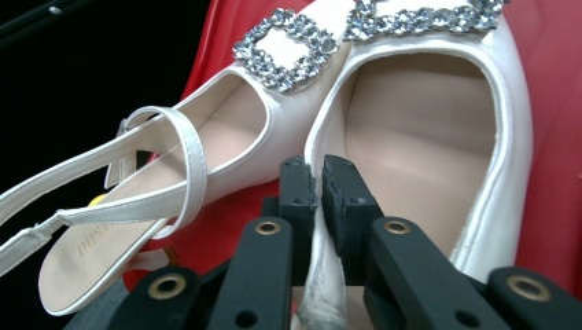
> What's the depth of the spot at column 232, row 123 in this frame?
The spot at column 232, row 123 sits about 18.6 centimetres away.
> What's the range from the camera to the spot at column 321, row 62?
Roughly 13.6 centimetres.
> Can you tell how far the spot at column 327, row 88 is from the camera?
Around 14.1 centimetres.
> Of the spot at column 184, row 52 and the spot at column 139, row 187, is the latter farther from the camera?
nope
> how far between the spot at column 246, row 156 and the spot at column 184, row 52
It's about 111.1 centimetres.
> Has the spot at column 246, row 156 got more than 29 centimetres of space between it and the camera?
nope
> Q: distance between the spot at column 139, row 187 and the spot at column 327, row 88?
It's about 12.3 centimetres.
